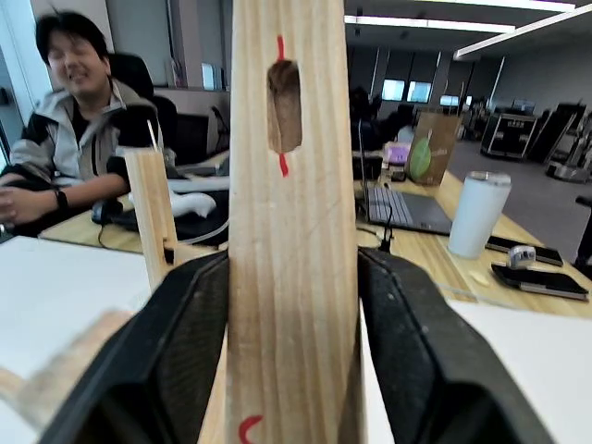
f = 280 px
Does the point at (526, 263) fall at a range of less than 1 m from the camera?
yes
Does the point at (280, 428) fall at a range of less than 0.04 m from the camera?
no
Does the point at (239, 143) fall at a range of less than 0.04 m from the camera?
no
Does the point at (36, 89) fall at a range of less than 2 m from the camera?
yes
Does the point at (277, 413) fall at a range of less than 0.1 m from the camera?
yes
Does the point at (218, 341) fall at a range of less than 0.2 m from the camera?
yes
